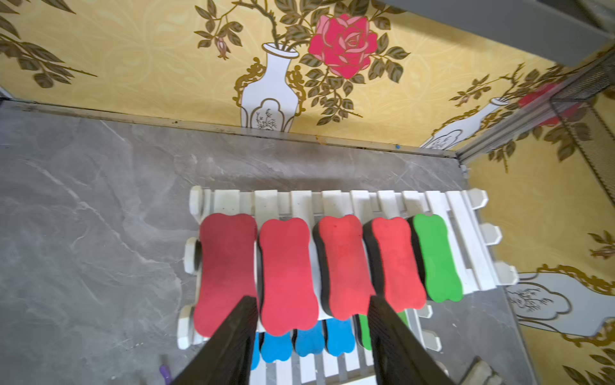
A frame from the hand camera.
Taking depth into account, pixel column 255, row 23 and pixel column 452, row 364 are 0.724 meters apart.
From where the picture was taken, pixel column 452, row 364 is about 0.457 meters away.
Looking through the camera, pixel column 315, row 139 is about 0.592 meters away.
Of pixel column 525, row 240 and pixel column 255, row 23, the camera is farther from pixel column 525, row 240.
